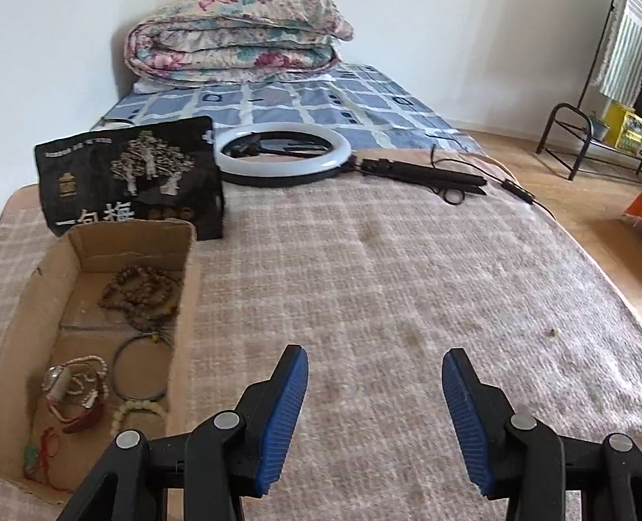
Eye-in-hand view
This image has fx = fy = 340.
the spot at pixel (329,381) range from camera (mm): 271
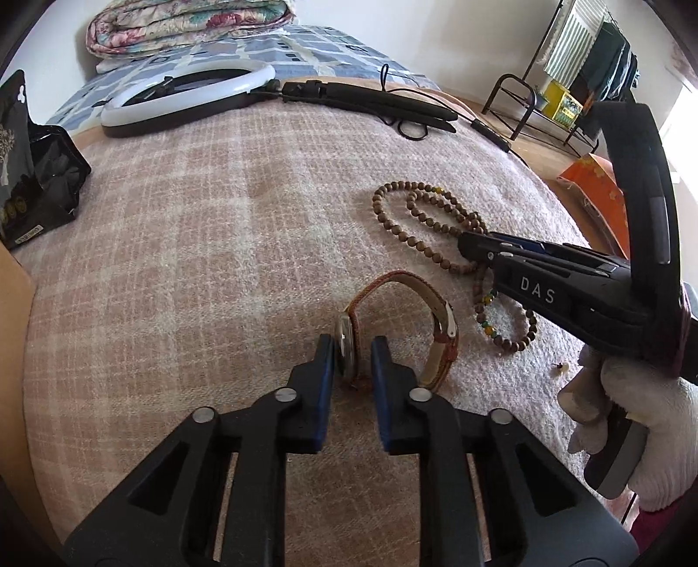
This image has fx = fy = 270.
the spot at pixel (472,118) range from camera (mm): 370
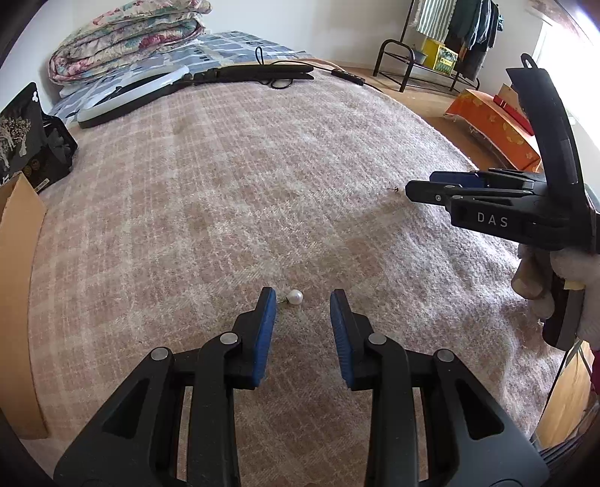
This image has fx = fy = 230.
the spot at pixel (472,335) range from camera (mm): 129
